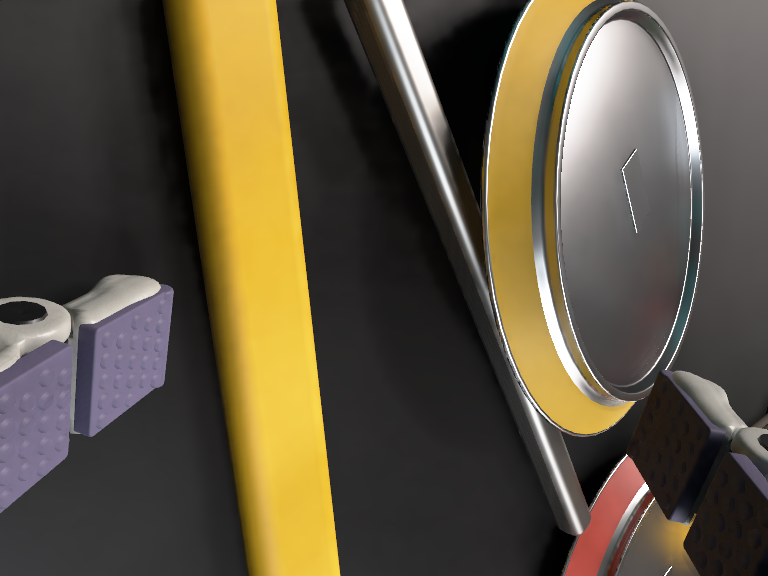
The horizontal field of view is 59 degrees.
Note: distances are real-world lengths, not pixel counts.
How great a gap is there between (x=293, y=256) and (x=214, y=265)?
1.9 centimetres

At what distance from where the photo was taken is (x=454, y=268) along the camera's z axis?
203 millimetres

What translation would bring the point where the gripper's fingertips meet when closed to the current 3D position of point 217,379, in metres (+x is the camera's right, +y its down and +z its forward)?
(-0.040, 0.005, 0.012)

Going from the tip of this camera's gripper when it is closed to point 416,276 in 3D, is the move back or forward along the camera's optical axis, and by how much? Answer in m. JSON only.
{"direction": "forward", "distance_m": 0.054}

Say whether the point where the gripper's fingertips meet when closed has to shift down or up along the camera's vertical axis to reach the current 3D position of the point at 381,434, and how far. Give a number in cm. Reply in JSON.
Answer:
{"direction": "down", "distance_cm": 2.7}

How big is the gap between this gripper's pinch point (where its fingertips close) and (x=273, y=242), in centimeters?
3.7

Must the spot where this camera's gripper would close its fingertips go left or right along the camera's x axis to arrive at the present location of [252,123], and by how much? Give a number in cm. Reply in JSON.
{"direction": "left", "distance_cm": 2.9}

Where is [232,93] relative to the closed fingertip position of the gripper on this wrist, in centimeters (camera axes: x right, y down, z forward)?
(-3.2, -5.6, -0.7)

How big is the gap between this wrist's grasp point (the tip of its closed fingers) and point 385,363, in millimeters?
49

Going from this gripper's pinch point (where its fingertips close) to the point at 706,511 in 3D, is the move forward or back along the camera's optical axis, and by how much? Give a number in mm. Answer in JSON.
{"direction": "back", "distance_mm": 26}

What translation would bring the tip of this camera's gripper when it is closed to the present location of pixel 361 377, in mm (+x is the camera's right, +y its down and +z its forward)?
(-7, 9, 43)

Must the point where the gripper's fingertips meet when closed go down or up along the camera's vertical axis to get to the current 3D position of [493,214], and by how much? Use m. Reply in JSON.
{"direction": "up", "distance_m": 0.035}

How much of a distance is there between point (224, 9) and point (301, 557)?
5.00 inches

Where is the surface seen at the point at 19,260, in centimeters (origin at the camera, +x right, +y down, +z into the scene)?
(-6.9, -0.5, 12.9)

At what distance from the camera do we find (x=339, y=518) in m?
0.193

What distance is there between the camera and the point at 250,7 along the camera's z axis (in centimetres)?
14.2

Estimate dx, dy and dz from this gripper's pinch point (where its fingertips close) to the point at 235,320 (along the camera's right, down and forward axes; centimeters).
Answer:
(-3.3, -0.9, 0.1)

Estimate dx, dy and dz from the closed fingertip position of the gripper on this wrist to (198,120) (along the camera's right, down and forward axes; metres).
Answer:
(-0.039, -0.050, -0.009)

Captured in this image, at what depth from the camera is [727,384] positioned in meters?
0.380
